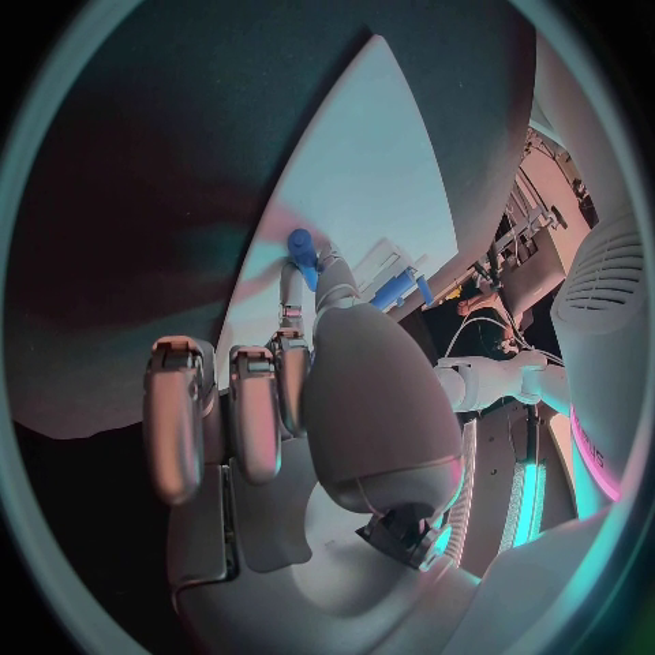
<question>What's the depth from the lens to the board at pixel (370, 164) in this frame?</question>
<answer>Roughly 83 mm from the viewpoint.</answer>
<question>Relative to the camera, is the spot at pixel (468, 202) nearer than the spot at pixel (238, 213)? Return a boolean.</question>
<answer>False</answer>
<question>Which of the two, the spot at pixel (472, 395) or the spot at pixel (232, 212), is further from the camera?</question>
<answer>The spot at pixel (472, 395) is the more distant one.</answer>
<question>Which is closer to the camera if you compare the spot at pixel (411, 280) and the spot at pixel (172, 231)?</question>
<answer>The closer one is the spot at pixel (172, 231).</answer>
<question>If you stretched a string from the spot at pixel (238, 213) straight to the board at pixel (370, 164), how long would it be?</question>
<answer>Around 72 mm, point to point.</answer>
